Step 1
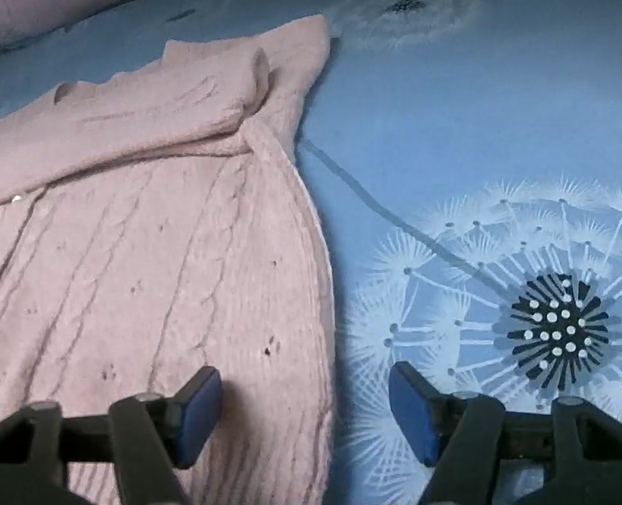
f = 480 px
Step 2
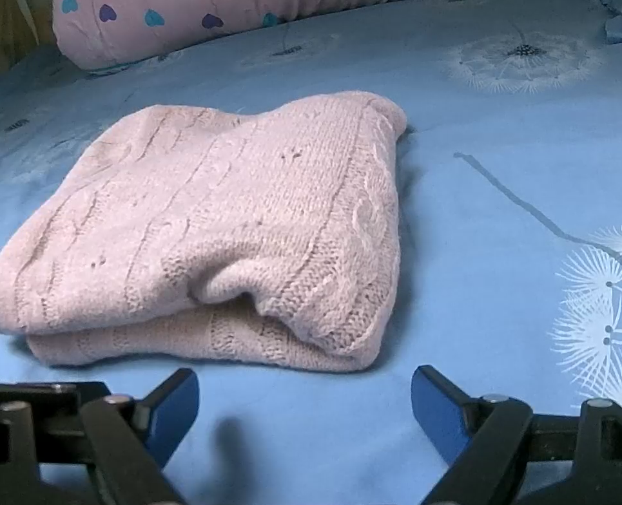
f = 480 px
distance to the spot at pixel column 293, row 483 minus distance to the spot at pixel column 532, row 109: -188 millimeters
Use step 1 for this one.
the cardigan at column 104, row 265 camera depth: 241 millimeters
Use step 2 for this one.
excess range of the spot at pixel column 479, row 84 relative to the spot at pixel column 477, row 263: 184 millimeters
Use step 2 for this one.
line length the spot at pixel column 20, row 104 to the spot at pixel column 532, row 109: 1236 millimeters
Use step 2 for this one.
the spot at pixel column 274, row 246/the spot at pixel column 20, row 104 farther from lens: The spot at pixel column 20, row 104
